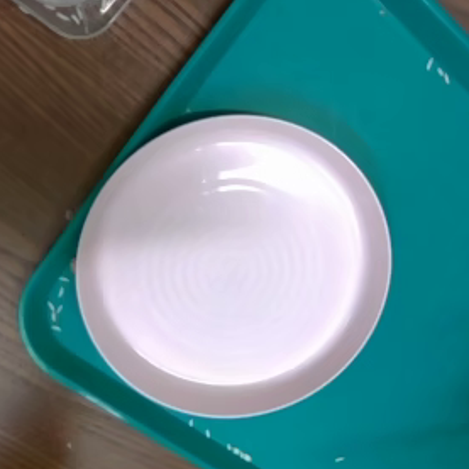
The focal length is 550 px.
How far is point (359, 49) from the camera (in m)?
0.307
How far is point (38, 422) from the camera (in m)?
0.364
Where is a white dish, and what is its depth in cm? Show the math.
Location: (236, 251)
Opposite edges: (77, 265), (390, 265)
Apparent size = 390 − 77 = 313 px
Physical size ≈ 19.0 cm
Depth = focal length × physical size / apparent size = 550 × 19.0 / 313 = 33.4 cm
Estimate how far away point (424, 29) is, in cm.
30.1
